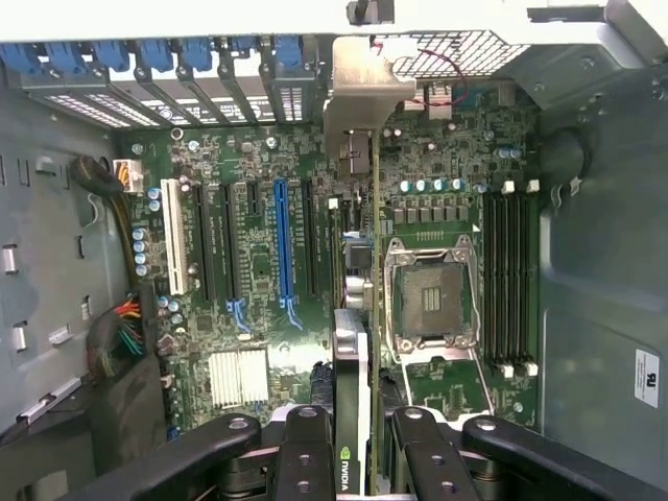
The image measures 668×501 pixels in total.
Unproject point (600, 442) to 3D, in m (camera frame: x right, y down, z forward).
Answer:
(0.180, 0.125, 0.273)

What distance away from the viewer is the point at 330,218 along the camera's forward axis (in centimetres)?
32.0

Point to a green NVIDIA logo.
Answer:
(344, 457)

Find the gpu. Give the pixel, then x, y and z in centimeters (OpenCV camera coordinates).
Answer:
[352,377], at (0.6, 3.8, 12.8)

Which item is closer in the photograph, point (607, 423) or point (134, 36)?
point (134, 36)

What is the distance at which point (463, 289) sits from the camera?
33.4cm

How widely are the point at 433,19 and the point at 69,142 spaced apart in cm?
22.0

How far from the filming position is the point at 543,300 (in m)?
0.336

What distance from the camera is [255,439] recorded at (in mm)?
95

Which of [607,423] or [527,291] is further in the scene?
[527,291]

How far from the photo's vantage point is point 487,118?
323mm

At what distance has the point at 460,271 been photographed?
332 mm

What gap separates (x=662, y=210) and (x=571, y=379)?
0.148 meters

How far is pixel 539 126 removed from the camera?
0.323 metres

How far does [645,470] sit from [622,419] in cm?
2.8

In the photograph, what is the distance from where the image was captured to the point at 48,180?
8.94 inches

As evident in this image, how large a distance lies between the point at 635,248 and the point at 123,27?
0.912 ft

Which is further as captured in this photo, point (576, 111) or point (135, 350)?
point (135, 350)

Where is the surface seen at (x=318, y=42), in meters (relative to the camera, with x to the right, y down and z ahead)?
(-0.007, -0.098, 0.188)
